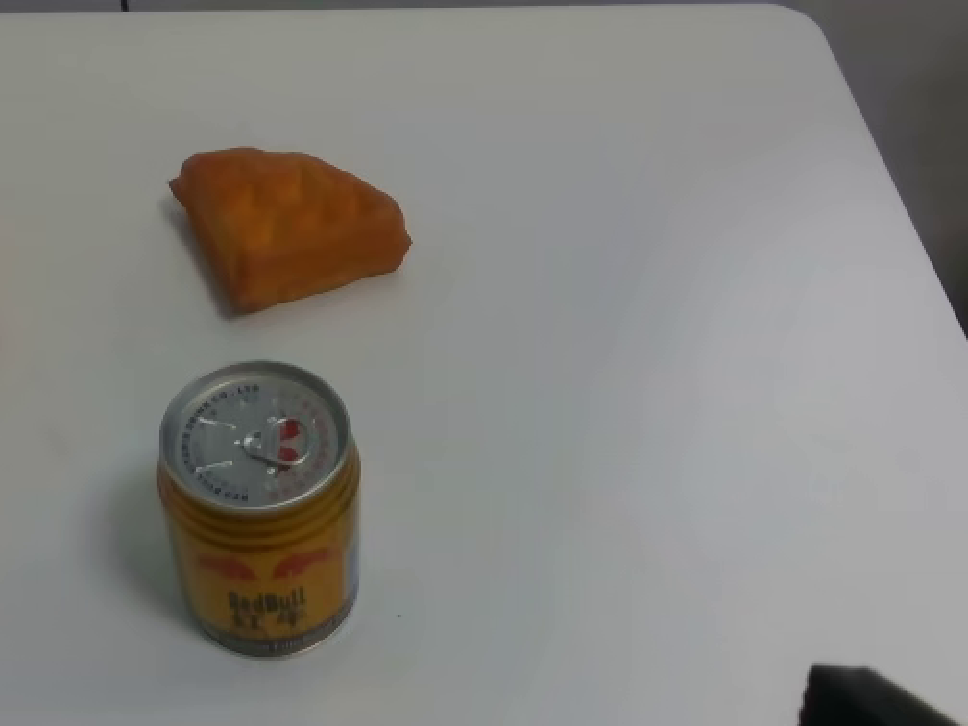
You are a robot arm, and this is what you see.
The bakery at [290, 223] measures 8.5 centimetres across.
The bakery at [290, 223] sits 50.3 centimetres from the camera.
